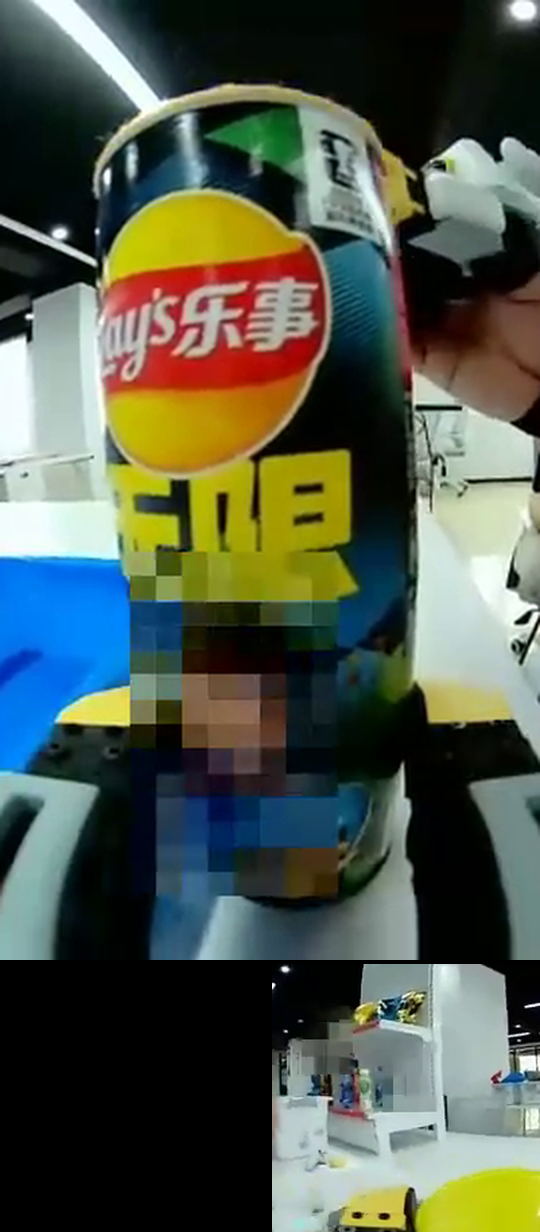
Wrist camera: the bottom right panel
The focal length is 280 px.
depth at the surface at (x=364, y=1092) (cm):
119.7
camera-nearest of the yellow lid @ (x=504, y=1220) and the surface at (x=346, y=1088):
yellow lid @ (x=504, y=1220)
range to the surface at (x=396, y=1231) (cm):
8.3
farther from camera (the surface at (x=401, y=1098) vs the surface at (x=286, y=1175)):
surface at (x=401, y=1098)
